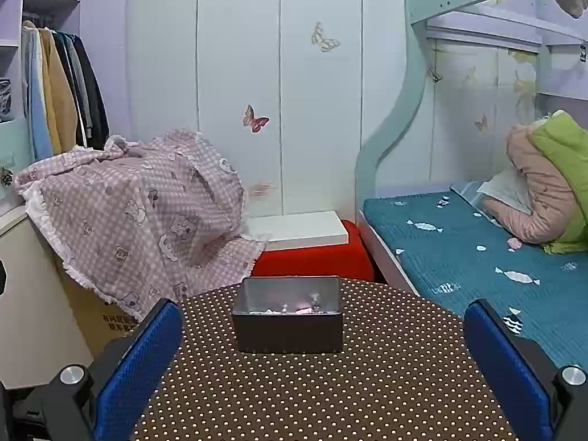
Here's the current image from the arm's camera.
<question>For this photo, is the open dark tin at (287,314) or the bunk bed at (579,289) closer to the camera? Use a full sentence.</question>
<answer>Of the open dark tin at (287,314) and the bunk bed at (579,289), the lower depth value goes to the open dark tin.</answer>
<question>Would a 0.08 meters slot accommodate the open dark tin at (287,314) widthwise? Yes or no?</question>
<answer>No</answer>
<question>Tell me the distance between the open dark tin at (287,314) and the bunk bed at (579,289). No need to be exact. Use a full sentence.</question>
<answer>Measured in 3D, the distance from the open dark tin at (287,314) to the bunk bed at (579,289) is 106 centimeters.</answer>
